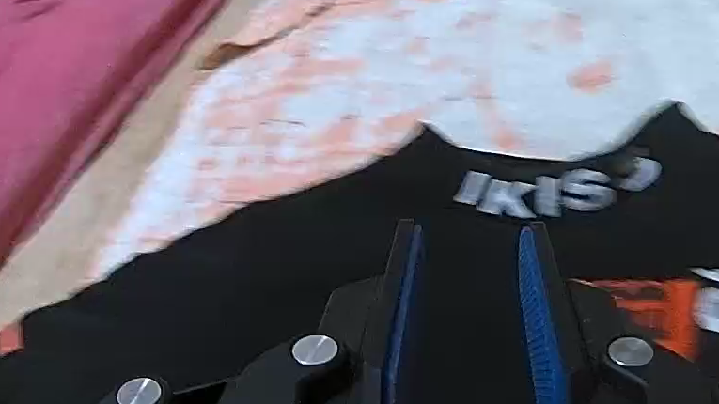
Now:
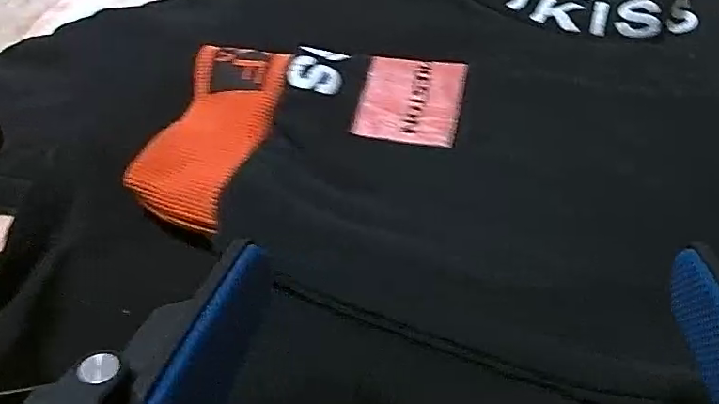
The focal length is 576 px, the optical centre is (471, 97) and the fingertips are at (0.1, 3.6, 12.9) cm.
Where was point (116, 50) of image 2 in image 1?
[157, 295]
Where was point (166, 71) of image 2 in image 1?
[197, 317]
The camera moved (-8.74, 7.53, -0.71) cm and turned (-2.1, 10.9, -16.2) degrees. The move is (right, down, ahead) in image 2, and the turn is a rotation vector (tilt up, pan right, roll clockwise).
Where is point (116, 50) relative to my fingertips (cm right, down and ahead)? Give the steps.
Match in image 1: (157, 295)
Lens distortion: too large to triangulate
Estimated depth ≈ 27.7 cm
Right of the camera ≈ -19.9 cm
Down from the camera ≈ -2.6 cm
From the fingertips = (right, down, depth) − fingertips = (-19.9, -2.6, 27.7) − (0.1, 3.6, 12.9) = (-20.0, -6.2, 14.8) cm
If I closed now, would that point be between the fingertips? no
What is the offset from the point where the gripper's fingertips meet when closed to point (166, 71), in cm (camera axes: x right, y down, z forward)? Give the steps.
Match in image 1: (197, 317)
Lens distortion: too large to triangulate
Estimated depth ≈ 26.2 cm
Right of the camera ≈ -15.4 cm
Down from the camera ≈ -1.3 cm
From the fingertips = (right, down, depth) − fingertips = (-15.4, -1.3, 26.2) − (0.1, 3.6, 12.9) = (-15.5, -4.9, 13.3) cm
If I closed now, would that point be between the fingertips? no
